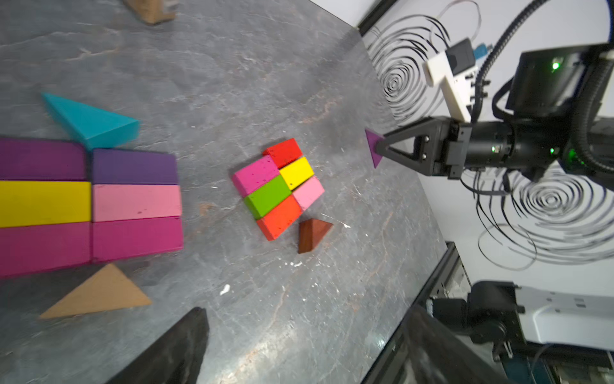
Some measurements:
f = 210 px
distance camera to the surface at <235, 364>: 20.7cm
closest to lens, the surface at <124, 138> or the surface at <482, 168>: the surface at <124, 138>
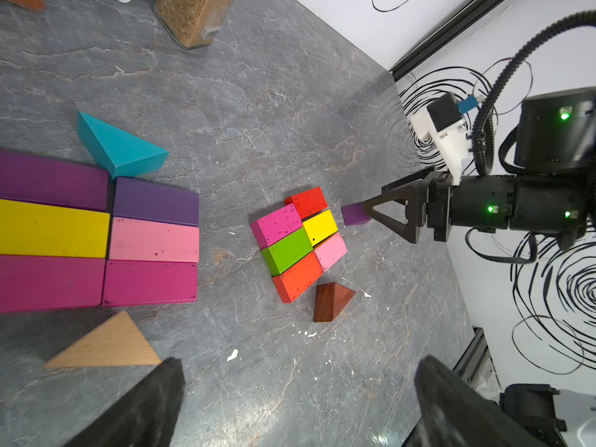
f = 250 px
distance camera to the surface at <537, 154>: 22.6cm
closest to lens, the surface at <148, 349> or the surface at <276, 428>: the surface at <148, 349>
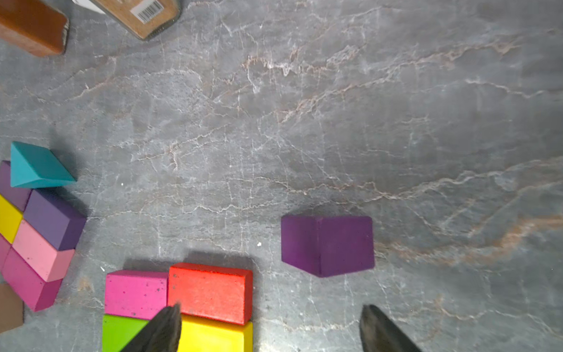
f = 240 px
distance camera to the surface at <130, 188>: 20.3cm
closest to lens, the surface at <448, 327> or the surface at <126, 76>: the surface at <448, 327>
